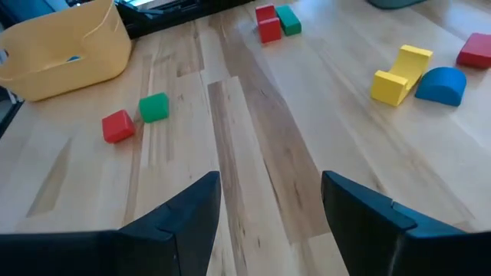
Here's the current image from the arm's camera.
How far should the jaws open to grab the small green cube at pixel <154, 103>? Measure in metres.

Something like 0.034 metres.

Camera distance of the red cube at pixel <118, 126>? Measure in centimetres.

It's 29.2 centimetres away.

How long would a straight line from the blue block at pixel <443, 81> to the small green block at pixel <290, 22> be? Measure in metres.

That's roughly 0.219 metres.

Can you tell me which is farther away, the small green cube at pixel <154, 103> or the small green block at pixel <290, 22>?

The small green block is further.

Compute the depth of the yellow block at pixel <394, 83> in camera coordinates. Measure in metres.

0.235 metres from the camera.

